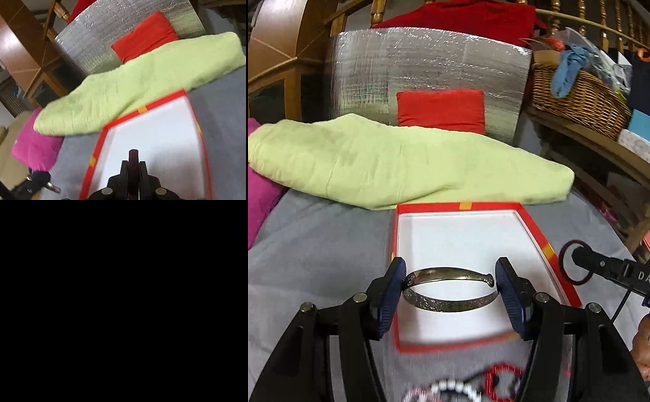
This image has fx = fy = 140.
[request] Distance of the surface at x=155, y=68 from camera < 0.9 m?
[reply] yes
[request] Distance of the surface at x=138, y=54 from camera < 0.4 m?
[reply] no
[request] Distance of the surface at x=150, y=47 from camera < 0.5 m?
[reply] no
